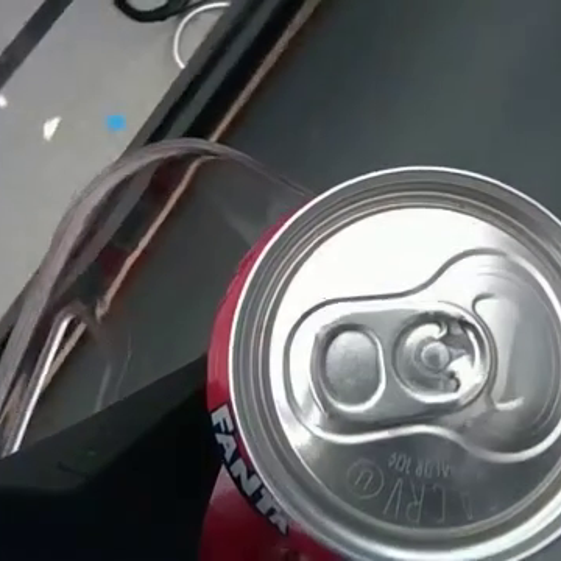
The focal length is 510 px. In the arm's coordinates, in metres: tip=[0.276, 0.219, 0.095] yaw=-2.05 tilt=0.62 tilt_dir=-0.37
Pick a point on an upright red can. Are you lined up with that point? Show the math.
Upright red can: at (421, 374)
Where the gripper would land if lowered vertically: (401, 374)
Gap right in the picture ≈ 0.002 m
Gap up in the picture ≈ -0.004 m
Picture right, in the arm's axes = (cos(yaw), sin(yaw)) = (cos(-2.05), sin(-2.05)) = (-0.461, -0.887)
Picture up, in the arm's axes = (-sin(yaw), cos(yaw)) = (0.887, -0.461)
Move = gap right * picture right + gap up * picture up = 0.002 * (-0.461, -0.887) + (-0.004) * (0.887, -0.461) = (-0.004, 0.000) m
New position = tip + move = (0.276, 0.219) + (-0.004, 0.000) = (0.272, 0.219) m
Distance to move = sqrt((-0.004)^2 + 0.000^2) = 0.004 m
Lined up (within 0.02 m)? 0.004 < 0.02, so yes
